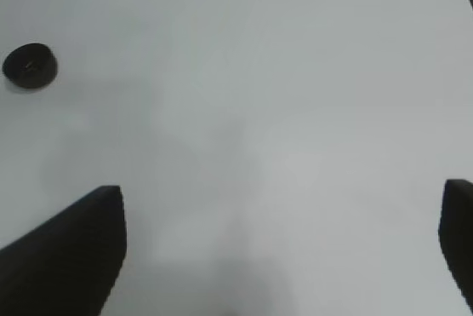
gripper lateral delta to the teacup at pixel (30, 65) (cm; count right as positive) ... -22.8
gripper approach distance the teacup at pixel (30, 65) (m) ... 0.304
